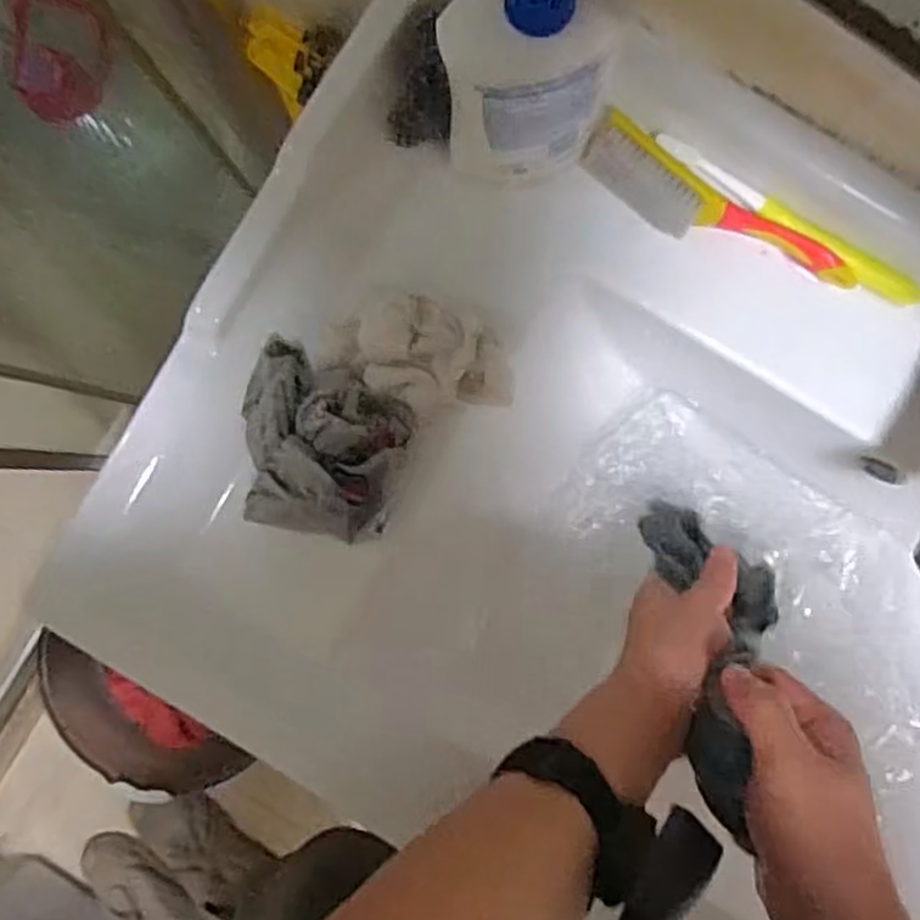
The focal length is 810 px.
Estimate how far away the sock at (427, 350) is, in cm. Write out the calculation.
Edges: (359, 309), (507, 404)
Physical size ≈ 10.1 cm
Apparent size = √((507 - 359)² + (404 - 309)²) = 176 px
Distance = focal length × physical size / apparent size = 810 × 10.1 / 176 = 46.5 cm
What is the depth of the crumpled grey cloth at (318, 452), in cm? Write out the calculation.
Edges: (346, 365), (292, 530)
Physical size ≈ 9.8 cm
Apparent size = √((346 - 292)² + (530 - 365)²) = 174 px
Distance = focal length × physical size / apparent size = 810 × 9.8 / 174 = 45.6 cm
